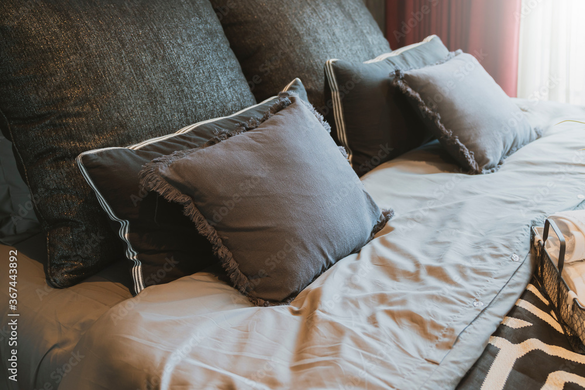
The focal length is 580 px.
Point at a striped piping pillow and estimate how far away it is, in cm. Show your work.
Pixel: (152, 213)
Opposite edges: (133, 292), (293, 80)
Size in the image = √((293 - 133)² + (292 - 80)²) = 266 px
True size ≈ 52.2 cm
Distance = focal length · true size / size in the image = 580 · 52.2 / 266 = 113.8 cm
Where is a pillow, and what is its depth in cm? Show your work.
Pixel: (272, 200)
Opposite edges: (158, 158), (370, 239)
Size in the image = √((370 - 158)² + (239 - 158)²) = 227 px
True size ≈ 42.8 cm
Distance = focal length · true size / size in the image = 580 · 42.8 / 227 = 109.4 cm
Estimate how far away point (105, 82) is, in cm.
121.0
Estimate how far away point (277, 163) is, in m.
1.13
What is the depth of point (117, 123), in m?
1.21
